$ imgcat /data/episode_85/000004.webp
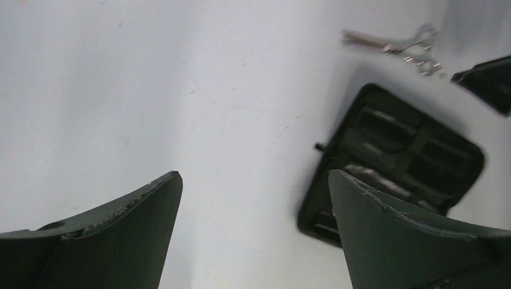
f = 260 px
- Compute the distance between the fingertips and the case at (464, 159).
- 36.4 centimeters.
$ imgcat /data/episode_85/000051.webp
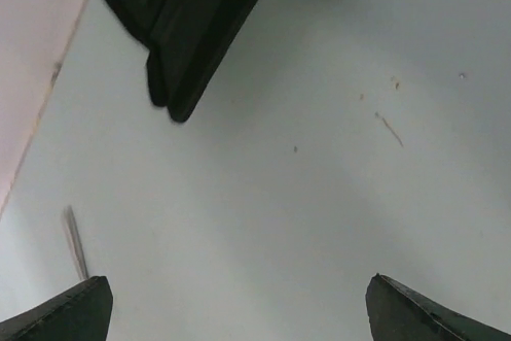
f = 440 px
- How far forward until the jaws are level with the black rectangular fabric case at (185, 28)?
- 22.8 centimeters.
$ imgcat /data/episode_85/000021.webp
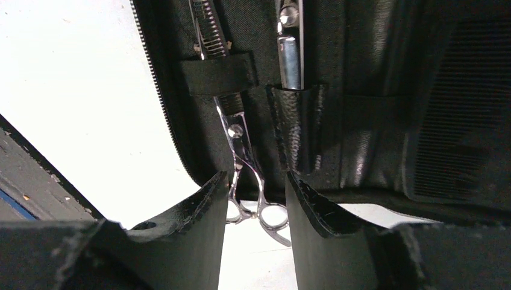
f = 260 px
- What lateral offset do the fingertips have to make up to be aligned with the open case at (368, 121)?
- Right 5.7 centimeters.
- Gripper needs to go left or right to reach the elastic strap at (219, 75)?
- Left.
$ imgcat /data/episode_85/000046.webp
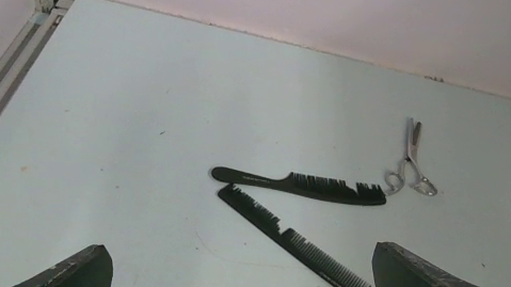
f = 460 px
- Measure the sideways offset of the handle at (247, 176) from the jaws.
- Right 0.4 centimeters.
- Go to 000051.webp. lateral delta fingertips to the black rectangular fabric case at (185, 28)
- Left 3.8 centimeters.
